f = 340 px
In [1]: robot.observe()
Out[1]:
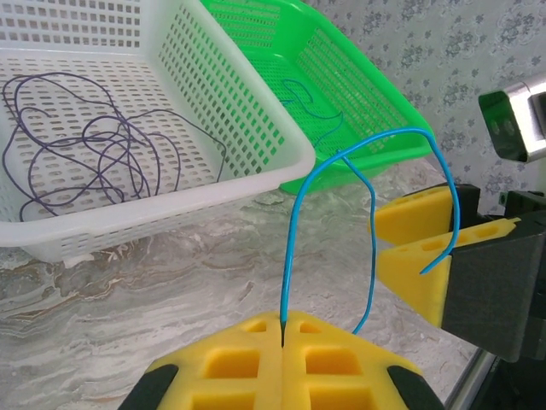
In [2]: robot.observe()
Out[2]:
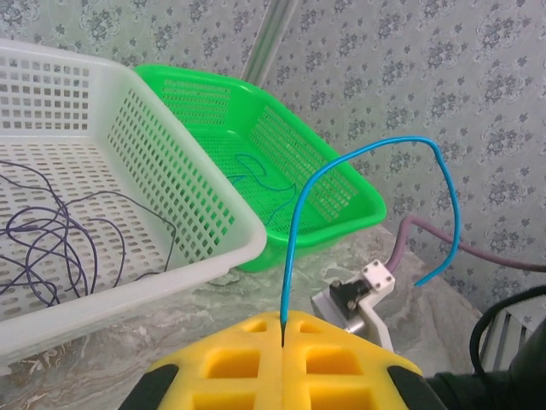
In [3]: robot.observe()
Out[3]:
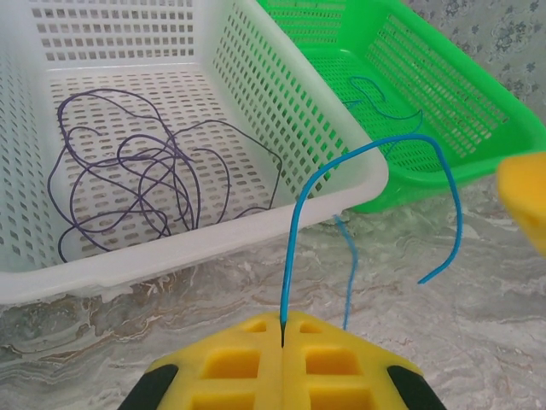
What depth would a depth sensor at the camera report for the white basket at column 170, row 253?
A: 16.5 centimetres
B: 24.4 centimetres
A
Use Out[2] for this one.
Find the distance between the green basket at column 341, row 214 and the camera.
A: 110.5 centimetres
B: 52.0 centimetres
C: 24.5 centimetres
B
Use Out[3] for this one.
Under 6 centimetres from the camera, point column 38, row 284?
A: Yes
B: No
B
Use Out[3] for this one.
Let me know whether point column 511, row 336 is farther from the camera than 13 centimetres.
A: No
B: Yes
B
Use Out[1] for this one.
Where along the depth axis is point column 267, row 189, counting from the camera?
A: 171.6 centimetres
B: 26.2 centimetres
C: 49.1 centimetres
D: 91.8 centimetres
B
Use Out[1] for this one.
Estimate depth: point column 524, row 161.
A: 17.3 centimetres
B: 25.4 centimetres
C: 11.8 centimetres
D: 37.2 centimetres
A
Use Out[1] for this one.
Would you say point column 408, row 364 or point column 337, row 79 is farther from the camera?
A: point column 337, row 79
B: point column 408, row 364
A
